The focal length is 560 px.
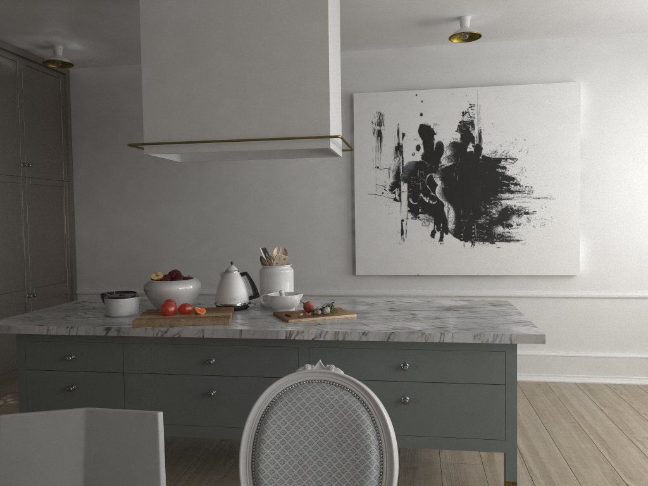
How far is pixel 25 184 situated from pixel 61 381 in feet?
6.60

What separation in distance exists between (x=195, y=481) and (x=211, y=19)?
210 cm

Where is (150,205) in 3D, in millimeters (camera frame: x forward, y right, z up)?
(4380, -1356, 289)

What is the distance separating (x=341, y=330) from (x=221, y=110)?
1.18 m

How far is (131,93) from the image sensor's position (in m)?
4.36

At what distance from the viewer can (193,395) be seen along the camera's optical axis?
241cm

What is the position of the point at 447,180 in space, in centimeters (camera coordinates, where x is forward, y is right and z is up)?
(397, 87, 45)

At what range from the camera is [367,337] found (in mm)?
2182

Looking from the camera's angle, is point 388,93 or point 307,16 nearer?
point 307,16

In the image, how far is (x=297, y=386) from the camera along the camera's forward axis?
1.30 meters

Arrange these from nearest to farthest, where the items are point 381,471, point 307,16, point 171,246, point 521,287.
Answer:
point 381,471, point 307,16, point 521,287, point 171,246

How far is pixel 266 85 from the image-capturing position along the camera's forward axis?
8.44 ft

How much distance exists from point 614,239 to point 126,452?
359 cm

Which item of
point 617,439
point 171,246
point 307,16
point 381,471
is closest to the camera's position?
point 381,471

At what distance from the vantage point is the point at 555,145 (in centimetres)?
384

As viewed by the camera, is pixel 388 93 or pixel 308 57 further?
pixel 388 93

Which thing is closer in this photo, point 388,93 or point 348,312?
point 348,312

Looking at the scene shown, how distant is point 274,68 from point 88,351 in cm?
151

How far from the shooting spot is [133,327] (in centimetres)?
233

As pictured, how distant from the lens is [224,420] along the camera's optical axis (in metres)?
2.39

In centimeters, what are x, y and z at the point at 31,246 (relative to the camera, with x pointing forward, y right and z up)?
(402, -209, -2)

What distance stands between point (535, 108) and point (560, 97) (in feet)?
0.59

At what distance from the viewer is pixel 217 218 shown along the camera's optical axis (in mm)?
4298
